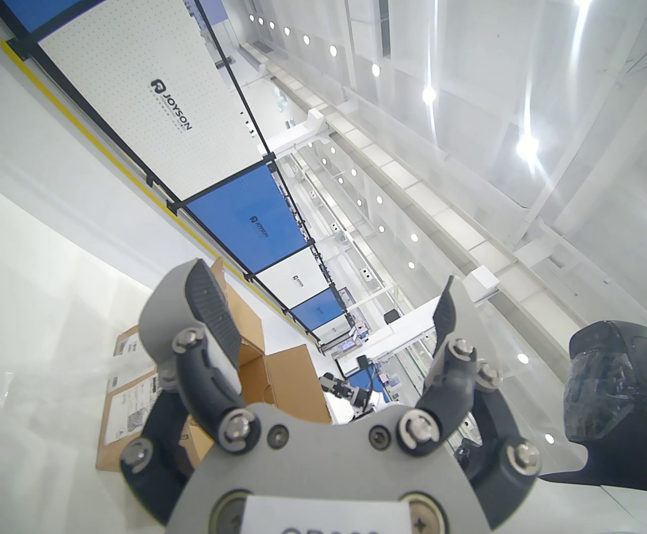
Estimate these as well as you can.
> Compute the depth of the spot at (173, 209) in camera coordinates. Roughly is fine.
245cm
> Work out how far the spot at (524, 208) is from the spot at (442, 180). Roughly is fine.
186cm
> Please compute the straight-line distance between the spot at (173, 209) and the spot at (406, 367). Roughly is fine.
681cm
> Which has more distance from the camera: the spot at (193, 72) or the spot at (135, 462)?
the spot at (193, 72)
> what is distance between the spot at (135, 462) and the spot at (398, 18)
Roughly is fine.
615cm
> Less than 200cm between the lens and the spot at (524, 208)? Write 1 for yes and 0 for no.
0
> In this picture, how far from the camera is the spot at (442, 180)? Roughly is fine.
556cm
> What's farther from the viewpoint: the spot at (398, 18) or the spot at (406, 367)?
the spot at (406, 367)
